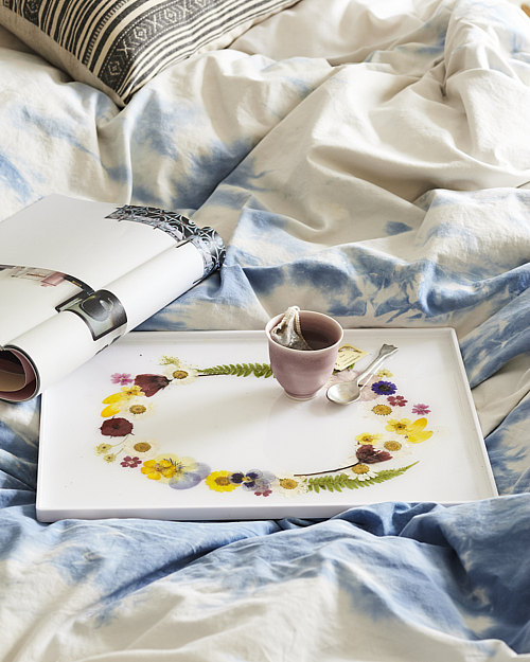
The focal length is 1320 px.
Please tell me how long the pressed flower tray at (x=257, y=430) is. [m] Reply in plain English.

I make the pressed flower tray at (x=257, y=430) about 0.43m.

How wide do my fingers need to spread to hold the pink ceramic cup at (x=302, y=361), in m? Reply in plain English.

Something like 0.07m.

is the tea bag at (x=289, y=331) over 0.1m wide

No.

How far away from the viewer does the tea bag at (x=289, y=331) sit, in m? Reply in plain English.

Maybe 1.31m.

